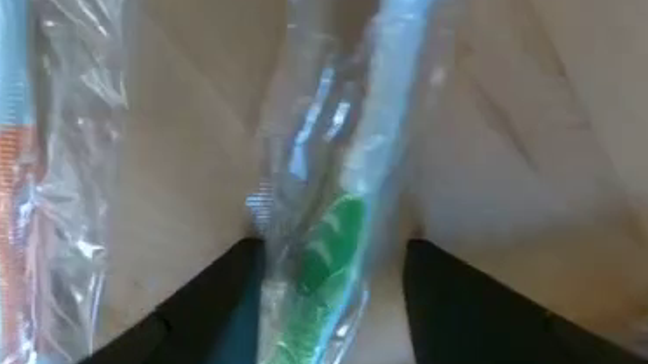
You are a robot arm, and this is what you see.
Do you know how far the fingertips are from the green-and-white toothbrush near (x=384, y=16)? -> roughly 5.1 centimeters
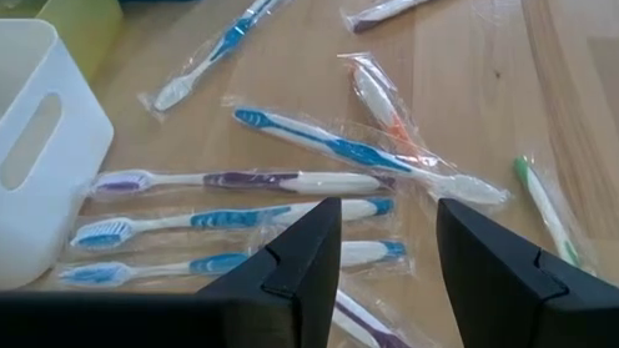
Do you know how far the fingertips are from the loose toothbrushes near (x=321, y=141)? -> roughly 16.1 centimeters
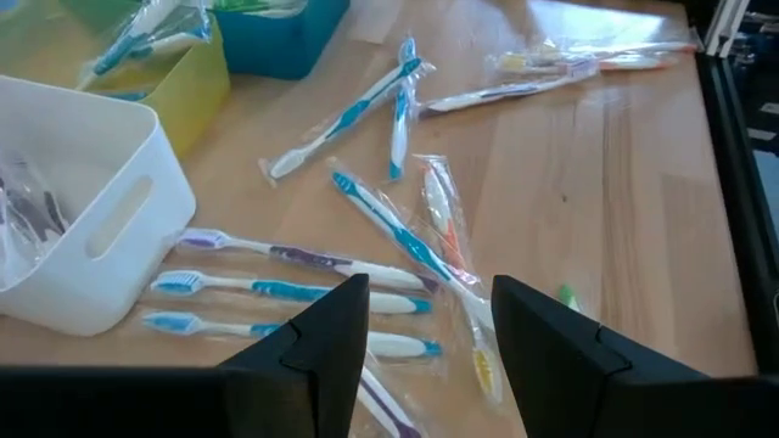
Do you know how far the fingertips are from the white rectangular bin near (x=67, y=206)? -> roughly 32.1 centimeters
